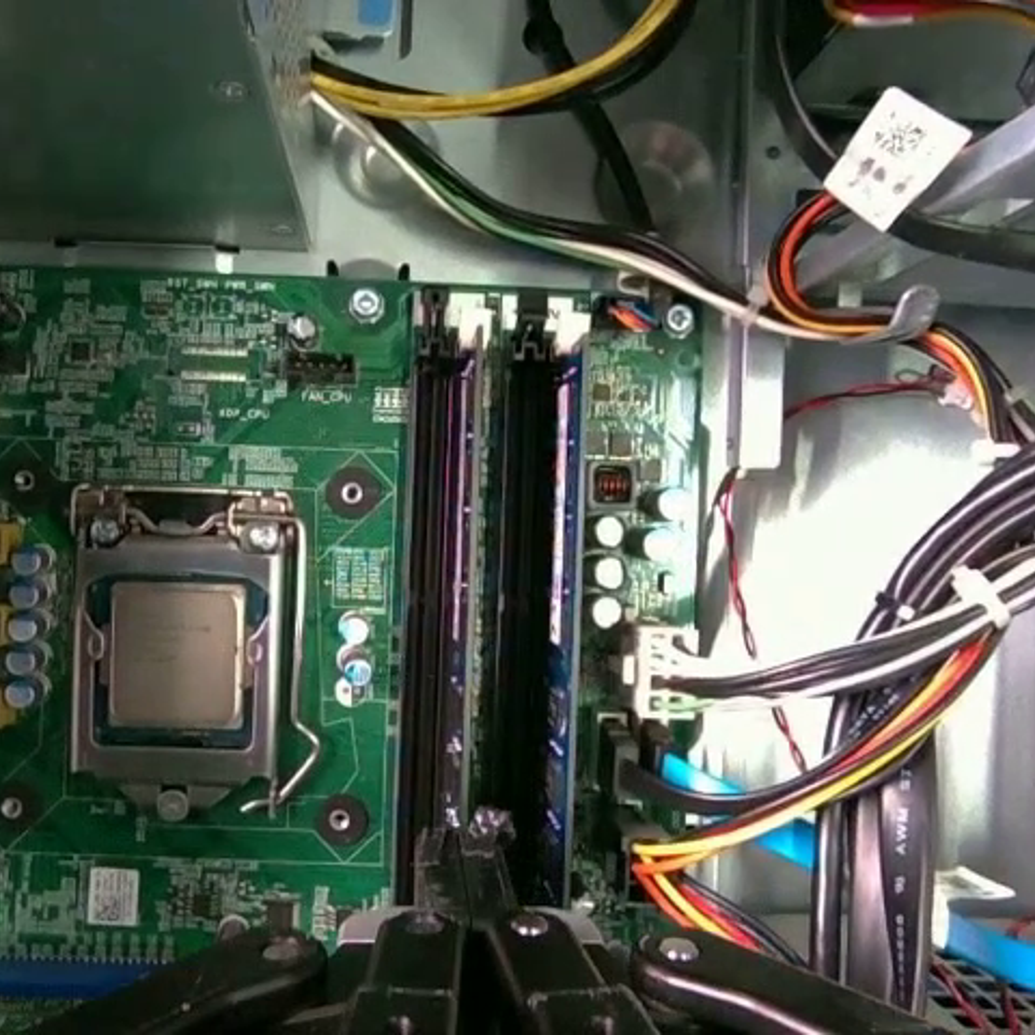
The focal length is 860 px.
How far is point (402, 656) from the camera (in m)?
0.194
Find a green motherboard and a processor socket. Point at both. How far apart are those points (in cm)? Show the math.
Green motherboard: at (259, 348), depth: about 19.6 cm
Processor socket: at (177, 660), depth: about 18.9 cm
Gap in the image plane: about 7.3 cm
Depth gap = 19.6 - 18.9 = 0.7 cm
Distance = sqrt(gap in the image plane^2 + depth gap^2) = sqrt(7.3^2 + 0.7^2) = 7.3 cm
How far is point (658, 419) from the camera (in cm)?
19.8
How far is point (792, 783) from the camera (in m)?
0.152
